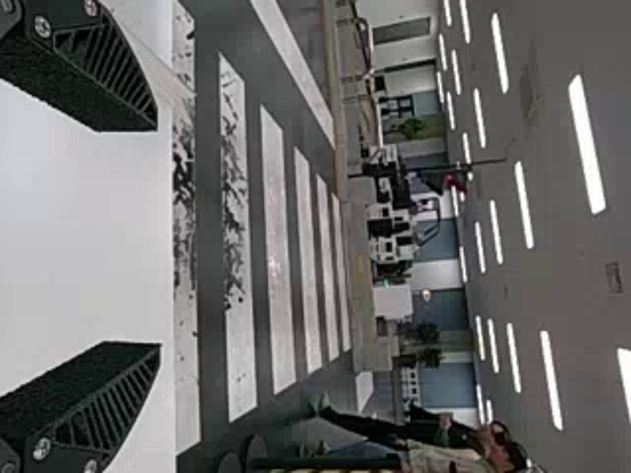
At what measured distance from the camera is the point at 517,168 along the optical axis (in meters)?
6.303

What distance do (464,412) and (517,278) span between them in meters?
8.321

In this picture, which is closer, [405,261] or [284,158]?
[284,158]

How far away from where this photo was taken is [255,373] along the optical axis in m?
2.790

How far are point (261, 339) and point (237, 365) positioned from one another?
426mm

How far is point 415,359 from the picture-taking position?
14317mm

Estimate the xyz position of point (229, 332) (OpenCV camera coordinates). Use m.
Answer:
(-0.500, 0.556, 2.489)

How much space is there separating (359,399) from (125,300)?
257.50 inches

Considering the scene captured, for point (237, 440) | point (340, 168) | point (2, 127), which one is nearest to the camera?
point (2, 127)

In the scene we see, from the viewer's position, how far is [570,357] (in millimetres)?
4906

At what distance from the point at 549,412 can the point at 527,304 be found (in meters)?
1.572

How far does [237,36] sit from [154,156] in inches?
112.78

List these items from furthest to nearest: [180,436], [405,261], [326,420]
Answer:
1. [405,261]
2. [326,420]
3. [180,436]

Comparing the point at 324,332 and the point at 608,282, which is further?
the point at 324,332

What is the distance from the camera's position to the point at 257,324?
9.533ft

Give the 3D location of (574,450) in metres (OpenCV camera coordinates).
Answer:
(3.067, 2.537, 5.047)

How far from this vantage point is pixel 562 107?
4.389 m

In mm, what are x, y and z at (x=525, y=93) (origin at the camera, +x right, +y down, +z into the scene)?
(2736, -1868, 5557)

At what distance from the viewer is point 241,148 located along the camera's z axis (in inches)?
116.83

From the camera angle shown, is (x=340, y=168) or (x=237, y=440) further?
(x=340, y=168)

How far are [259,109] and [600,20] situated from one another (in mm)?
2845

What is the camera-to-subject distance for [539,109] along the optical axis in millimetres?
5166

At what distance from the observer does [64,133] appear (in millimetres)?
452
